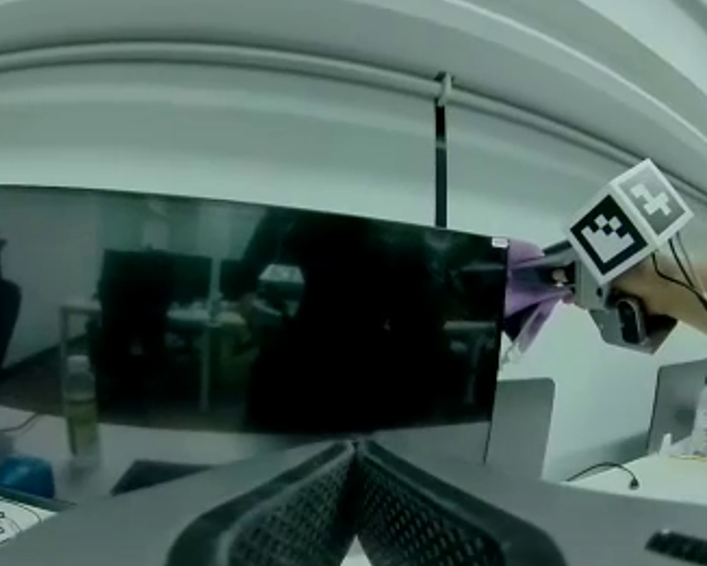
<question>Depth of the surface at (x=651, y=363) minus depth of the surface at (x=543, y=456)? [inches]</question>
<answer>18.3</answer>
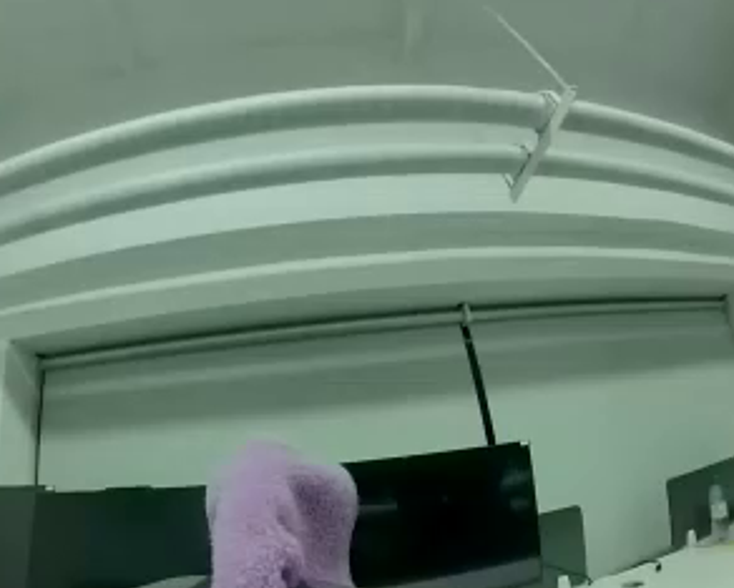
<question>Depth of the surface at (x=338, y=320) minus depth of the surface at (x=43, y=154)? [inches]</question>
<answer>27.0</answer>
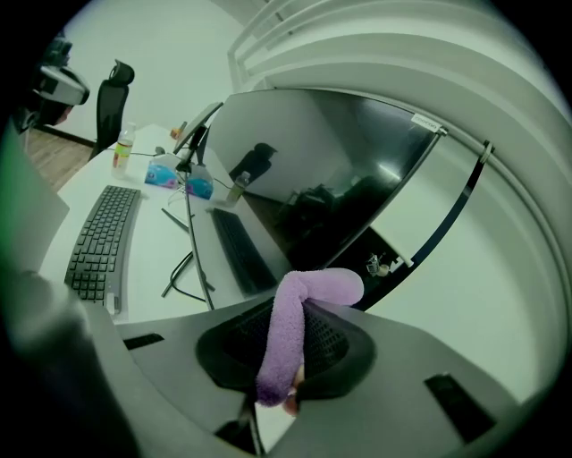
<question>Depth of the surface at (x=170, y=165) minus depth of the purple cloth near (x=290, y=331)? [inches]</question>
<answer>15.5</answer>
